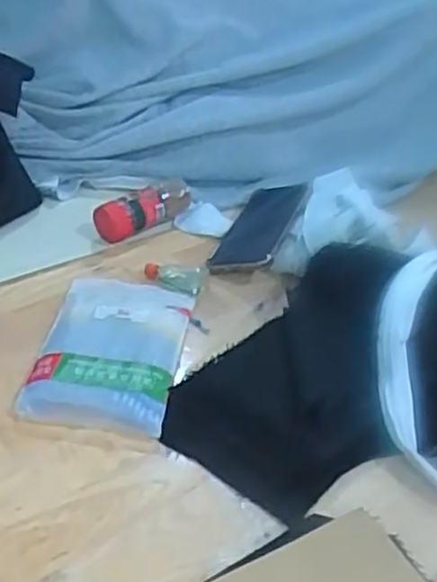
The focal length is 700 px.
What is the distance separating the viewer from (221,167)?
2.751 ft

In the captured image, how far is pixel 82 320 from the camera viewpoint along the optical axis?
610mm

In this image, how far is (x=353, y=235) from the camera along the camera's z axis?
678mm

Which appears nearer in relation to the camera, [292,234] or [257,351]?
[257,351]

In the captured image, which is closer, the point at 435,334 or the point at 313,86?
the point at 435,334

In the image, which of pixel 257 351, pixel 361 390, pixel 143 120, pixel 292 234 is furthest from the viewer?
pixel 143 120

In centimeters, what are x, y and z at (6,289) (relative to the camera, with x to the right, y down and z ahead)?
(-19.8, -0.2, 66.5)

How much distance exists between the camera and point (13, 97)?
0.75m

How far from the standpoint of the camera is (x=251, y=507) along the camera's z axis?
0.48 metres

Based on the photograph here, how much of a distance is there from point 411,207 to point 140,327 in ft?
1.34

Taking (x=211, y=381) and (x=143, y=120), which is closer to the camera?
(x=211, y=381)

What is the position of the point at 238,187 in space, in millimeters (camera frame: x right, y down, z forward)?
(25, -125, 849)

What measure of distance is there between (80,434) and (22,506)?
0.231 ft

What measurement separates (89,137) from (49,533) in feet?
1.64

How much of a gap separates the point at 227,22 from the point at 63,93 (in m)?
0.21

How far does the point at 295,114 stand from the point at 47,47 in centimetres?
32.9

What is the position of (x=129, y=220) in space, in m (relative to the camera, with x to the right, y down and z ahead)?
(-0.092, -0.073, 0.732)

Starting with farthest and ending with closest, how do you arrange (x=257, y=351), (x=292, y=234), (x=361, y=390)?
(x=292, y=234), (x=257, y=351), (x=361, y=390)

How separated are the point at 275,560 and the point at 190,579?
54 millimetres

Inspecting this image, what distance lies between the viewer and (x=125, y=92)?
83.6cm

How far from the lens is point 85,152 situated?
0.83 meters

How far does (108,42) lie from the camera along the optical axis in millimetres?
851

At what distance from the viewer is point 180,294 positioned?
0.66m
